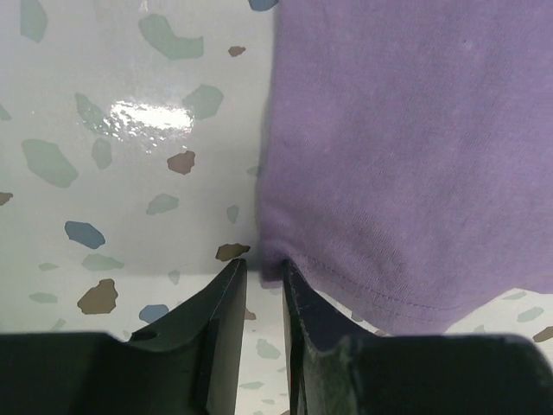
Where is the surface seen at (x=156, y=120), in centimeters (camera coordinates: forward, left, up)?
(11.5, 4.3, 3.1)

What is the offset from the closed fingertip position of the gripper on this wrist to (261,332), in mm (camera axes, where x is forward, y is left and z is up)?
(27, 3, -39)

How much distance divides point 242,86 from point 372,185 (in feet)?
0.188

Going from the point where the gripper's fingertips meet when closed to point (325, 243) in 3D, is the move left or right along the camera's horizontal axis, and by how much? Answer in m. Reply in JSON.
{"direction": "right", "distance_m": 0.026}

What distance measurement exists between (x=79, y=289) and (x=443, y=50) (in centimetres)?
17.4

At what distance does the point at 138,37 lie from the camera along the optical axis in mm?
102

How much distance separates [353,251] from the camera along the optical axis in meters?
0.134

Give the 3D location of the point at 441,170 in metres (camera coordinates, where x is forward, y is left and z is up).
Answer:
(0.118, -0.056, 0.014)

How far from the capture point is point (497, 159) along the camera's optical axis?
0.373ft

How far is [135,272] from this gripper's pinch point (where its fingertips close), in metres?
0.057

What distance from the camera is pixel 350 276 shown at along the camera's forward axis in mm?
139

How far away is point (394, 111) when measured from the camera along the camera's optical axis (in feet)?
0.381

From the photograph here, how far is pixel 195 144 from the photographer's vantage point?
120mm

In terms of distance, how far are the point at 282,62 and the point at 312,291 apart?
7.3 centimetres

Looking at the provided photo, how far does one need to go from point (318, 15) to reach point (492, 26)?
0.187 feet

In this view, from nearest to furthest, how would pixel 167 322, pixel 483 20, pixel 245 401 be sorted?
1. pixel 167 322
2. pixel 483 20
3. pixel 245 401

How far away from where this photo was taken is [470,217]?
0.392 ft

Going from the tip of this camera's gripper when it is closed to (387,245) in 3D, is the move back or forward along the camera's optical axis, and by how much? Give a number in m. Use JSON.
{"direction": "back", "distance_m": 0.020}

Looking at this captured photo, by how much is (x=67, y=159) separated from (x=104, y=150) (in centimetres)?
1.4

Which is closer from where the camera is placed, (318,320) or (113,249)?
(318,320)

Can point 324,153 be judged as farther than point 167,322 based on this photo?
Yes

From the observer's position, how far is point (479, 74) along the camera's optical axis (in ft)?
0.369

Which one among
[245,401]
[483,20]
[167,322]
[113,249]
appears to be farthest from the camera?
[245,401]

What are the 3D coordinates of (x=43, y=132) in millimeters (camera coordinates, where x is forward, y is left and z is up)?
(114, 82, 27)

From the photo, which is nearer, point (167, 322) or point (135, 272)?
point (167, 322)

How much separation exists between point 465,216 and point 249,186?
80mm

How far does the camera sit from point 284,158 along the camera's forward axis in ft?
0.405
